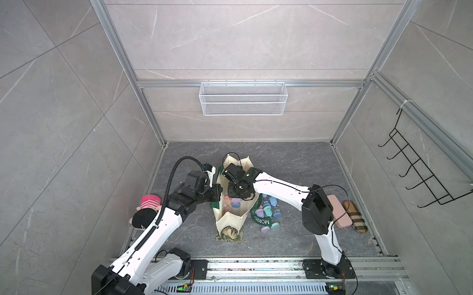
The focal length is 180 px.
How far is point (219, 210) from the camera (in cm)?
72.1
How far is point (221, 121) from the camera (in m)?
1.162
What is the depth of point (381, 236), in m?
0.891
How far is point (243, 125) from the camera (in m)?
1.182
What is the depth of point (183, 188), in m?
0.589
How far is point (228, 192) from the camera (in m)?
0.781
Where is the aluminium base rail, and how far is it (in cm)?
(218, 275), 74.3 cm
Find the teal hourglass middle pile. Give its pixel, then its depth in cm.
(267, 208), 89.1 cm
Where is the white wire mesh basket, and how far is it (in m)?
(226, 102), 0.899 m
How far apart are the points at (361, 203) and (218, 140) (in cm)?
94.8
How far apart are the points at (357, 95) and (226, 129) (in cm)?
78.5
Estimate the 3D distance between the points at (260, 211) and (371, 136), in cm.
69.8
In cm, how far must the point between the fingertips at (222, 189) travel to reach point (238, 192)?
8.1
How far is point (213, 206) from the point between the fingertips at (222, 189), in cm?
9.7
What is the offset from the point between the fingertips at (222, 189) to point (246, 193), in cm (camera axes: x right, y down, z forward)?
10.5, 2.3, 1.1
